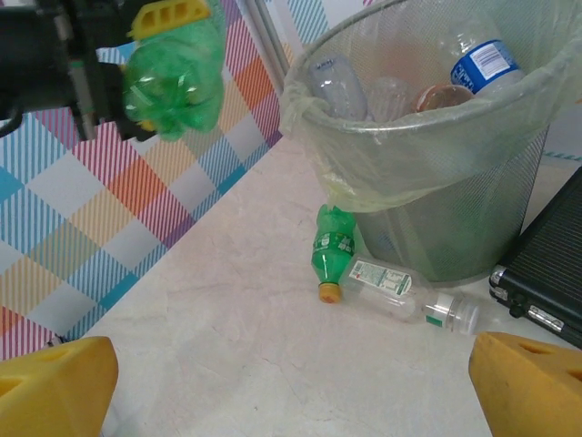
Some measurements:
Does the bottle near (396,290) fall inside the right half of the frame?
Yes
From the middle of the image, which direction, right or left, should a sideways sweep go so that it reaches the border having never met the bin near (435,184)?
Left
